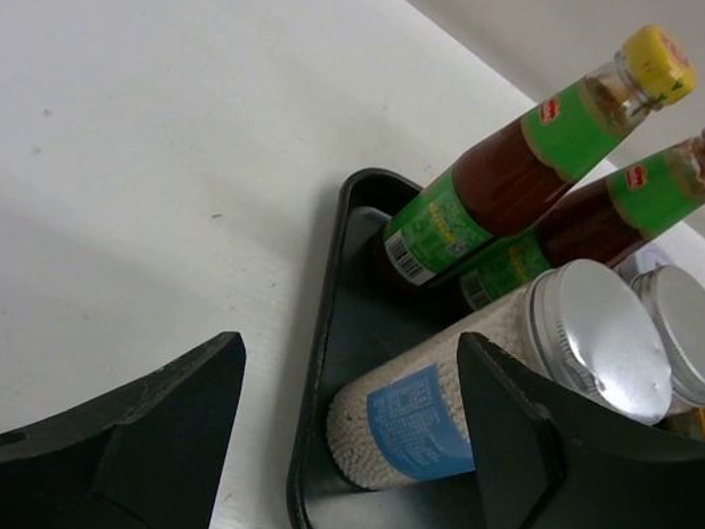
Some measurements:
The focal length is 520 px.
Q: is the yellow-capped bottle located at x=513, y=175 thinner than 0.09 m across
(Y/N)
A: Y
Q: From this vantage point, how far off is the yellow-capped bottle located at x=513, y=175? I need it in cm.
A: 25.0 cm
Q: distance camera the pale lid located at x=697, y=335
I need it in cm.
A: 20.5 cm
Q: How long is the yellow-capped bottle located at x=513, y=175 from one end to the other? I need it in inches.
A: 7.2 in
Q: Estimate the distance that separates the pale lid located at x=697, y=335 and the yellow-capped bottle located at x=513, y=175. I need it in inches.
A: 4.1 in
